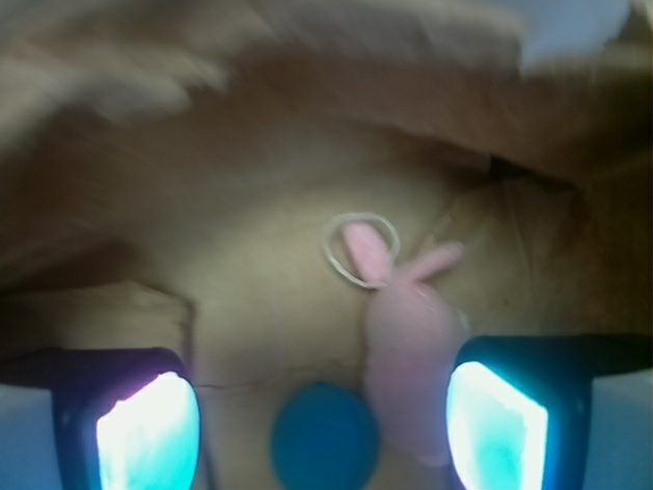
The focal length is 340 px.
Query: How far does the camera sit from the spot at (432, 444)? I need it in cm. Tell me briefly.
Result: Roughly 11.7 cm.
Query: Calculate the distance from the spot at (441, 278) to the pink bunny at (405, 345). I need it in cm. Tell me briefly.
Result: About 4.3 cm.
Query: Is the blue ball at (326, 441) nearer to the point the photo was taken from than the spot at (441, 278)?
Result: yes
Query: Which is further off, the spot at (500, 217) or the pink bunny at (405, 345)? Tell me briefly.
Result: The spot at (500, 217) is farther.
Query: From the camera's point of view, is the spot at (535, 263) more than 20 cm away?
Result: no
Query: How far into the scene is the spot at (475, 190), counting from the camera? I need it in cm. Tell me briefly.
Result: Approximately 14.6 cm.
